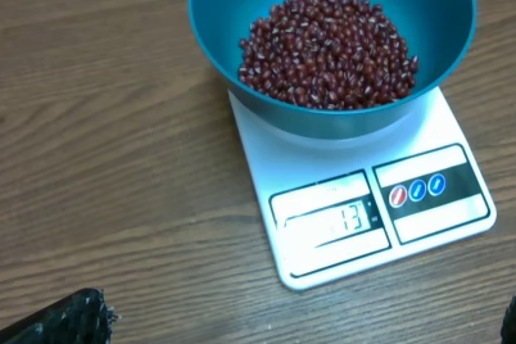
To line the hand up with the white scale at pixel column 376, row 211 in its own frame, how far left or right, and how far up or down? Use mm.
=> right: 42, then down: 75
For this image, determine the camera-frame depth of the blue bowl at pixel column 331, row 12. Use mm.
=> 306
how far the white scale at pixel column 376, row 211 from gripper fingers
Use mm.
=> 185
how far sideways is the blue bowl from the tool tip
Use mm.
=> right: 13
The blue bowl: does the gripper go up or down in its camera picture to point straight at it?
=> up
